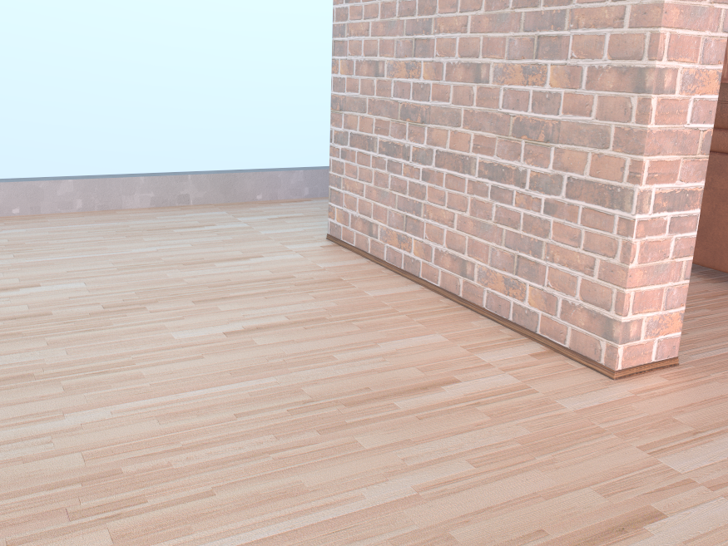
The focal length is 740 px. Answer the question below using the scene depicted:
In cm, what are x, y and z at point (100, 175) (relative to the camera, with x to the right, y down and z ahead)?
(-114, -42, 318)

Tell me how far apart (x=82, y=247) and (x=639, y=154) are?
186 cm

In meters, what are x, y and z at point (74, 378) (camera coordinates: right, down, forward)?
(-0.59, 0.22, 1.51)

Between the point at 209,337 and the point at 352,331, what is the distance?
0.35 m

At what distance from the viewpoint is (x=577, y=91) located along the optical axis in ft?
5.29

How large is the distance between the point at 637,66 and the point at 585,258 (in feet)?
1.38

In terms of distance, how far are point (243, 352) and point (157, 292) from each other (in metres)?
0.52

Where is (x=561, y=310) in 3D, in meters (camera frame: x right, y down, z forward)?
(0.46, 0.09, 1.73)

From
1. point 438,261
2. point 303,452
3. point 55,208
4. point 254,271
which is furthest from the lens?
point 55,208

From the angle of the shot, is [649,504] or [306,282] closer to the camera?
[649,504]

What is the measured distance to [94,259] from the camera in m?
2.39

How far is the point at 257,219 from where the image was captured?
308 centimetres

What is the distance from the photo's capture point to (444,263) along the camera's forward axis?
213 cm

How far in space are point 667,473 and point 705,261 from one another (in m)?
1.34

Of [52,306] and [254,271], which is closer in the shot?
[52,306]

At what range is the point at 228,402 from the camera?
4.70ft

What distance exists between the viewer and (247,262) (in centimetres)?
243

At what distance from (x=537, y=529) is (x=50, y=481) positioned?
74 cm

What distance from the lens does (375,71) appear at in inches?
92.7

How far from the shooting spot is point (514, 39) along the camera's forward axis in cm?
177

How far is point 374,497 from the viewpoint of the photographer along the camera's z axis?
114 centimetres

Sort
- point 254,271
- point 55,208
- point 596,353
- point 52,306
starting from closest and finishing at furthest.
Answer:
point 596,353 → point 52,306 → point 254,271 → point 55,208

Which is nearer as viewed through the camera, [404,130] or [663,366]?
[663,366]
